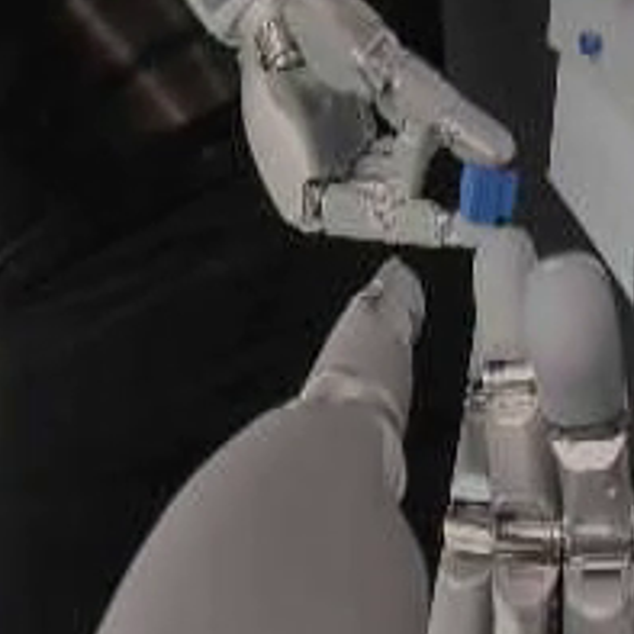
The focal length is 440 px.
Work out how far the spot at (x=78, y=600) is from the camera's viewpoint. 71 cm
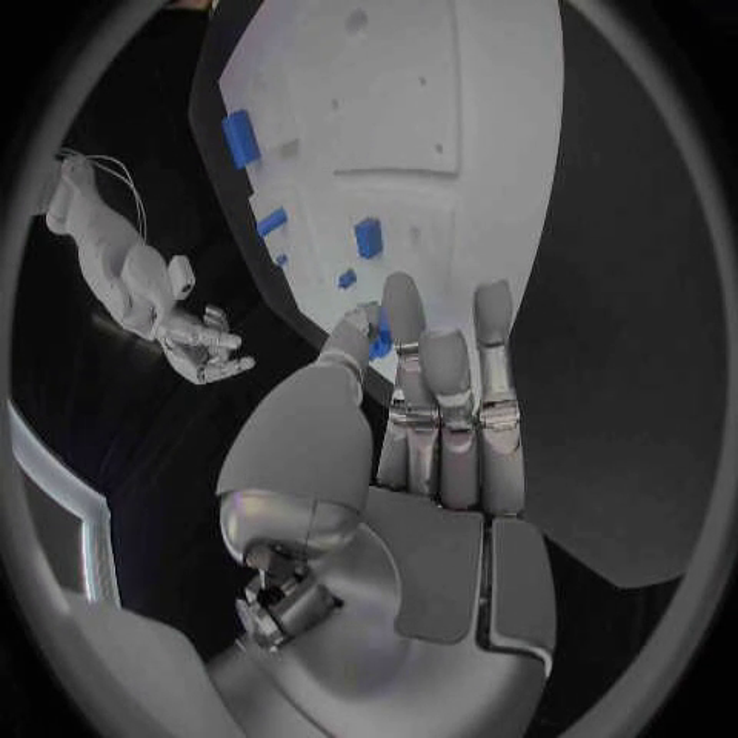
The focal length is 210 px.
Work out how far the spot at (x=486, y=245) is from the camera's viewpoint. 11 cm
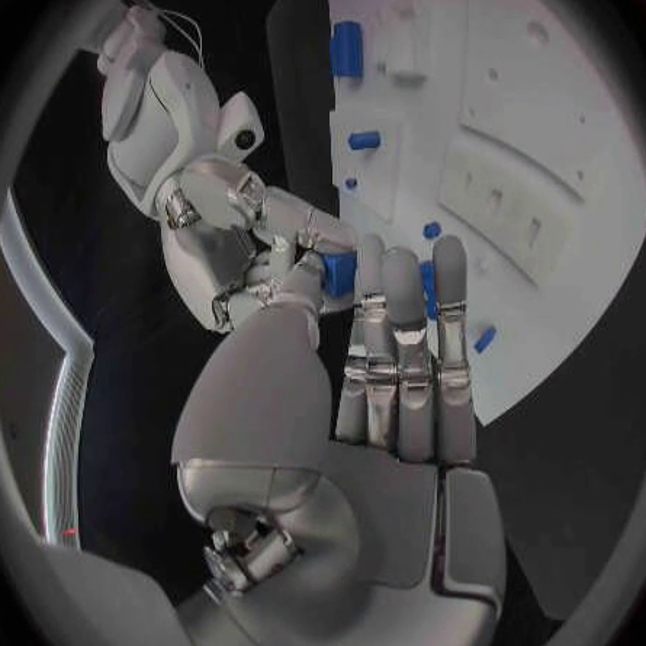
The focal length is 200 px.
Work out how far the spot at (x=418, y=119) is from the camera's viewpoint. 14 cm
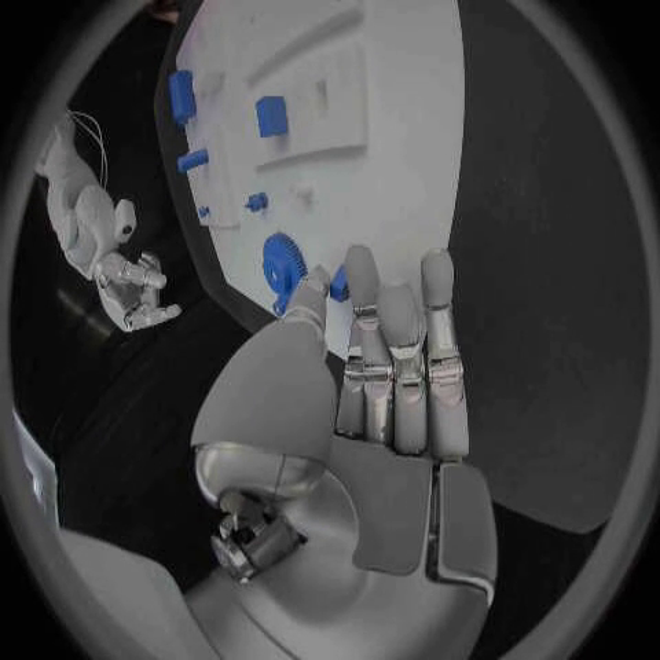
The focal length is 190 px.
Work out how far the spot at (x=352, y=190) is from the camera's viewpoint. 11 cm
